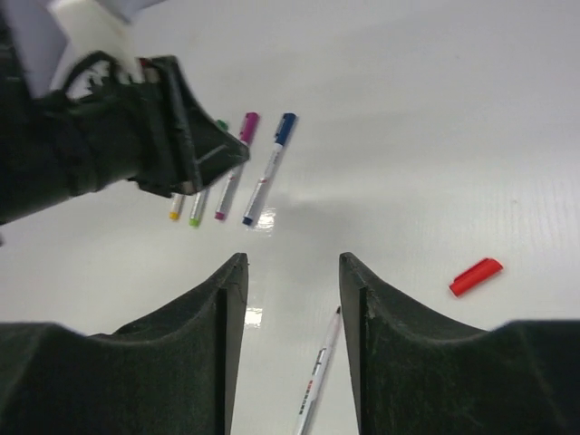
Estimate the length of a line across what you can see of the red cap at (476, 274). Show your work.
Actual span ≈ 4.3 cm
Endpoints: (451, 290), (498, 261)
Span in the image = √((498 - 451)² + (290 - 261)²) = 55 px
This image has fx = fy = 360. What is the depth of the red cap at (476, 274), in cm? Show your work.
Depth = focal length · actual span / span in the image = 360 · 4.3 / 55 = 28.1 cm
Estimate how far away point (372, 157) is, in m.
0.36
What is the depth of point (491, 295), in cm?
27.8
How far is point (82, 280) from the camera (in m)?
0.49
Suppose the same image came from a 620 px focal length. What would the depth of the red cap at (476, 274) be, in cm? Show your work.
Depth = focal length · actual span / span in the image = 620 · 4.3 / 55 = 48.5 cm
